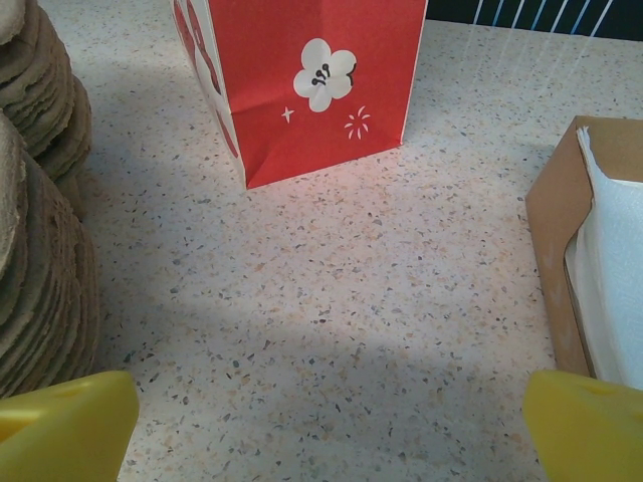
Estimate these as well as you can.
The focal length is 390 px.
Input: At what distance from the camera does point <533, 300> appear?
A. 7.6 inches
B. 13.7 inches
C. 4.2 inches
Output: A
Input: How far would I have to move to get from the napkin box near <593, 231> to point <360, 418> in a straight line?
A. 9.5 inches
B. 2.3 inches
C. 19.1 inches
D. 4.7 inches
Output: D
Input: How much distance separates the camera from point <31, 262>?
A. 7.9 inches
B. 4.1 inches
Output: B
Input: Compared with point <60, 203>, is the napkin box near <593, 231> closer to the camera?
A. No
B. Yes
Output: A
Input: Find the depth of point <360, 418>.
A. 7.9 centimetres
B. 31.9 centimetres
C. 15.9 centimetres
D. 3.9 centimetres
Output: C
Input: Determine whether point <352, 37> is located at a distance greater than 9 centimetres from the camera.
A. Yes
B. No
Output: A
